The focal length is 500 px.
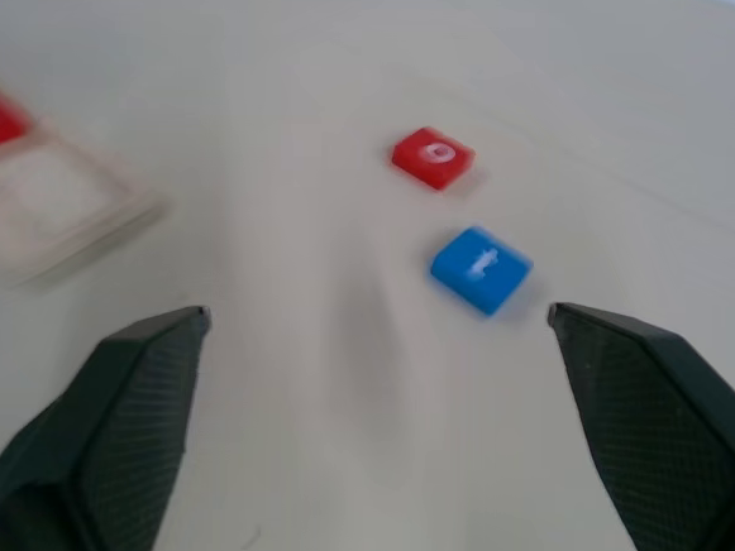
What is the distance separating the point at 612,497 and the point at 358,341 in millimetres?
125

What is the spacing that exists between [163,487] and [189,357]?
0.02 m

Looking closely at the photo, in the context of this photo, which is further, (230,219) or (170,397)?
(230,219)

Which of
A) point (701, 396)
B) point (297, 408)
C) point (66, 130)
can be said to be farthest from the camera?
point (66, 130)

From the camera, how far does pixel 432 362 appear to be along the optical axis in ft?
0.64

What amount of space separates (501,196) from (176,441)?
224 mm

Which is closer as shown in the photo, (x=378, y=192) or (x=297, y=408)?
(x=297, y=408)

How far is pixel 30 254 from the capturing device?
0.668 ft

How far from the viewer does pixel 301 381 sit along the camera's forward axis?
0.18 meters

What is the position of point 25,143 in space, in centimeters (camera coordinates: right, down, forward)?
(-17.1, -6.6, 24.4)

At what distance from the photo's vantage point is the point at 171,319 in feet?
0.29

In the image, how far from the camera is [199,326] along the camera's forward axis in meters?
0.10

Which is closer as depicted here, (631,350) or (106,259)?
(631,350)

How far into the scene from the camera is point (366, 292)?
0.22 metres

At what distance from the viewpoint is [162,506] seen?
76mm

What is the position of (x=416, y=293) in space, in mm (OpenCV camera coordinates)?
(21, 8, 219)

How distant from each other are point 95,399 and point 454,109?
30.8 cm

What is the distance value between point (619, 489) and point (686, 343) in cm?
2.6

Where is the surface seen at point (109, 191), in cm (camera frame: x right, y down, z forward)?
(-12.2, -4.0, 23.2)

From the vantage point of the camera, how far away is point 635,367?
0.245ft

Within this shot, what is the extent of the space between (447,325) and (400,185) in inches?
3.56

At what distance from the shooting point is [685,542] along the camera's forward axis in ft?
0.21

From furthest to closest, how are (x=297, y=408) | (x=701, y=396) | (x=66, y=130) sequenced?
1. (x=66, y=130)
2. (x=297, y=408)
3. (x=701, y=396)
